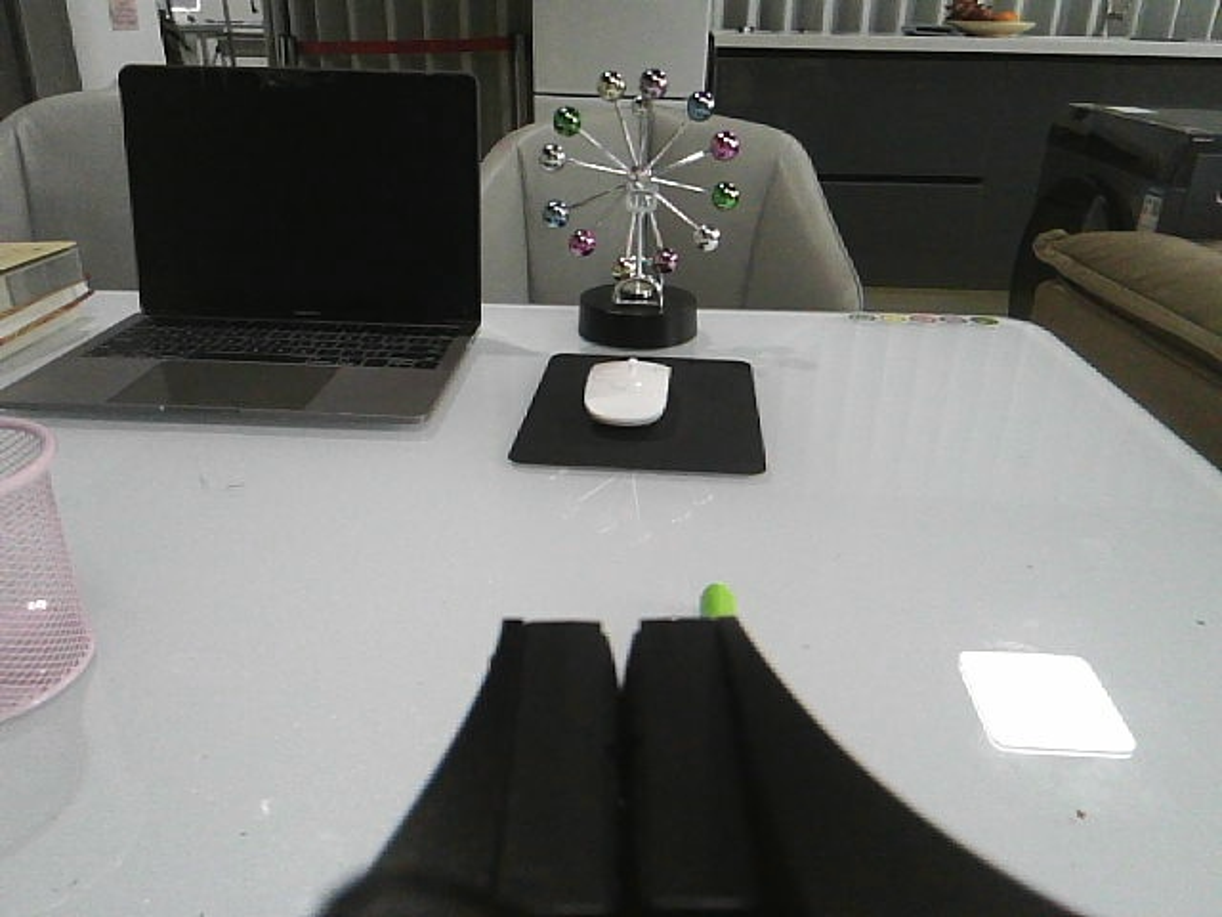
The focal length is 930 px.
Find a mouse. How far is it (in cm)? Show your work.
Position in the image: (625, 390)
Endpoints: (585, 391), (667, 391)
Size in pixels = 667 - 585 = 82 px
True size: about 5.7 cm
Depth = focal length * true size / size in pixels = 930 * 5.7 / 82 = 64.6 cm
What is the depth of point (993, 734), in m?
0.36
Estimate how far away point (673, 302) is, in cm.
80.6
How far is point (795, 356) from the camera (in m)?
0.77
